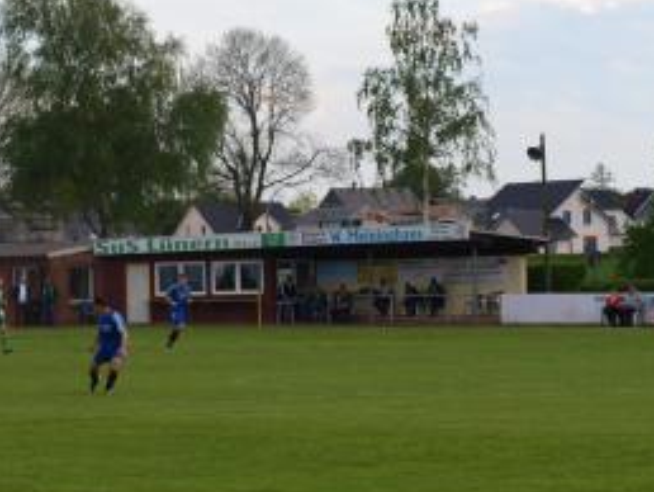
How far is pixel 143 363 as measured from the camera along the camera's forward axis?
44337 mm

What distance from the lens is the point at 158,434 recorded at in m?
24.6

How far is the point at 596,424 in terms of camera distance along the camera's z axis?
981 inches

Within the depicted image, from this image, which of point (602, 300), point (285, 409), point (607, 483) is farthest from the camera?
point (602, 300)

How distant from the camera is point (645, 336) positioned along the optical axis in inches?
2276

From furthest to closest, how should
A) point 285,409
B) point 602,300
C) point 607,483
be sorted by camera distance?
point 602,300 → point 285,409 → point 607,483

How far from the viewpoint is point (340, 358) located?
45.6 meters

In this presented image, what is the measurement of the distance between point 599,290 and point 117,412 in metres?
52.2

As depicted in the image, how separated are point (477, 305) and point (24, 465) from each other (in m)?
54.1

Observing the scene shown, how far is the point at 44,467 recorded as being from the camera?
20.5 metres

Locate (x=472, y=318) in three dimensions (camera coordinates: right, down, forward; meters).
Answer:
(4.98, 2.48, 74.16)

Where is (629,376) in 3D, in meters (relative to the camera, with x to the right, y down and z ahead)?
(5.08, 2.19, 36.43)

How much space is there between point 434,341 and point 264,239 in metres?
21.6

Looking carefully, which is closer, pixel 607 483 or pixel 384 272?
pixel 607 483

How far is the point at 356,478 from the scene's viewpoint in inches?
749

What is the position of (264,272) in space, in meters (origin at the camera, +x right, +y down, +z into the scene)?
(-2.25, 0.96, 78.29)

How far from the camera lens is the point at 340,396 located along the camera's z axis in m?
31.5

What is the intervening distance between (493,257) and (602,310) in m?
6.81

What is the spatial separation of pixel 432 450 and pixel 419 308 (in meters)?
53.8

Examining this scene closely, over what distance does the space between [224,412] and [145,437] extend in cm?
422

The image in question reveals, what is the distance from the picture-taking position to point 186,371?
1599 inches

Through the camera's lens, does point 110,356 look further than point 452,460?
Yes

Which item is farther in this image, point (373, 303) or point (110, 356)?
point (373, 303)
